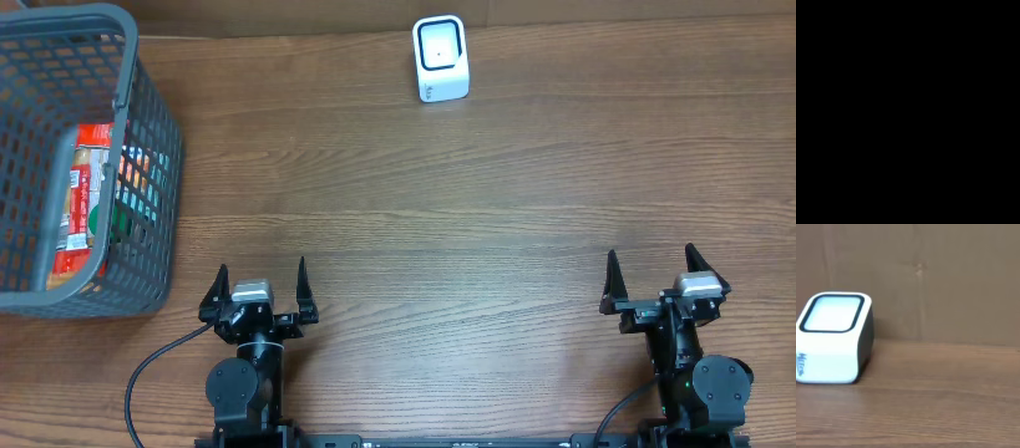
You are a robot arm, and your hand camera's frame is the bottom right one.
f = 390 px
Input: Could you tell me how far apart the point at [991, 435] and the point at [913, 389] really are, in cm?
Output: 13.7 cm
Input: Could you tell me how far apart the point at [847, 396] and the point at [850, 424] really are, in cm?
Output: 6.3 cm
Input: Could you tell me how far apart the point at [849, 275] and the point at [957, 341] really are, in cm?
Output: 20.0 cm
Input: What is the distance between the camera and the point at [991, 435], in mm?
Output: 408 mm
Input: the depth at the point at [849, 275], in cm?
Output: 66.2 cm
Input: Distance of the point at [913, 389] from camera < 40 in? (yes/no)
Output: yes
